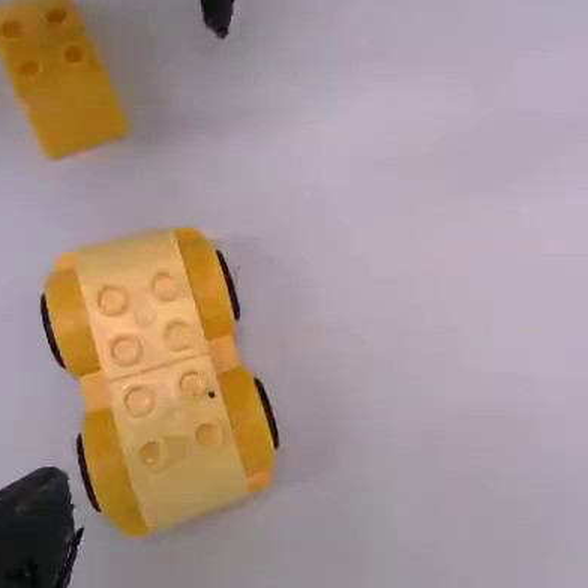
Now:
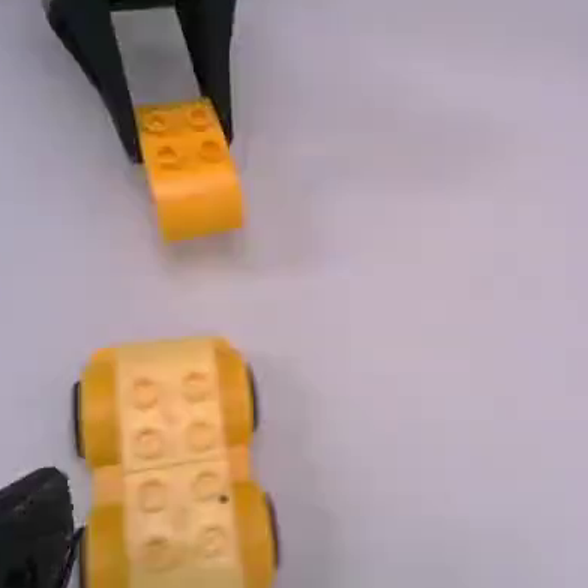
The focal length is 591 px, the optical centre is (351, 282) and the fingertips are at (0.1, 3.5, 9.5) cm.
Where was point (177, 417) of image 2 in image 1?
[152, 320]
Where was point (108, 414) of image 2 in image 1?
[80, 324]
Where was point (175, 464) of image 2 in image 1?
[157, 366]
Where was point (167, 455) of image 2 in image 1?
[147, 359]
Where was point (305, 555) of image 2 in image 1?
[304, 427]
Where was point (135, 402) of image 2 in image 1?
[105, 311]
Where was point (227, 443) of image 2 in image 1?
[207, 338]
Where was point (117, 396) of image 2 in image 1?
[85, 307]
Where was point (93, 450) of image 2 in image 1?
[72, 360]
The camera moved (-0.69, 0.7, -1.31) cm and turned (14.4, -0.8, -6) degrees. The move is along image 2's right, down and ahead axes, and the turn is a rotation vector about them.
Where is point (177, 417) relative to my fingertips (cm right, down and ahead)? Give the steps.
Match in image 1: (152, 320)
Lens distortion: small
Without the rotation = (152, 320) rotated by (-14.4, 0.8, 6) degrees = (141, 452)
Shift in x = 141 - 177 = -36 px
Pixels from centre = 141 - 351 = -210 px
Depth = (focal length · move right - pixels from centre · move ahead) / shift = (591 · (-0.69) - (-210) · (-1.31)) / (-36) = (-407.79 - 275.1) / (-36) = -682.89 / (-36) = 19.0 cm
Right of the camera = (x - centre x) · depth / focal length = (177 - 351) · 19.0 / 591 = -5.6 cm
Down from the camera = (y - centre y) · depth / focal length = (417 - 282) · 19.0 / 591 = 4.3 cm
From the fingertips = (right, down, depth) - fingertips = (-5.6, 4.3, 19.0) - (0.1, 3.5, 9.5) = (-5.7, 0.8, 9.5) cm
Between the fingers? no
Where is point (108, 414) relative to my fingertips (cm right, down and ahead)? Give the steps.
Match in image 1: (80, 324)
Lens distortion: small
Without the rotation = (80, 324) rotated by (-14.4, 0.8, 6) degrees = (67, 448)
Shift in x = 67 - 108 = -41 px
Pixels from centre = 67 - 351 = -284 px
Depth = (focal length · move right - pixels from centre · move ahead) / shift = (591 · (-0.69) - (-284) · (-1.31)) / (-41) = (-407.79 - 372.04) / (-41) = -779.83 / (-41) = 19.0 cm
Right of the camera = (x - centre x) · depth / focal length = (108 - 351) · 19.0 / 591 = -7.8 cm
Down from the camera = (y - centre y) · depth / focal length = (414 - 282) · 19.0 / 591 = 4.2 cm
From the fingertips = (right, down, depth) - fingertips = (-7.8, 4.2, 19.0) - (0.1, 3.5, 9.5) = (-7.9, 0.7, 9.5) cm
Between the fingers? no
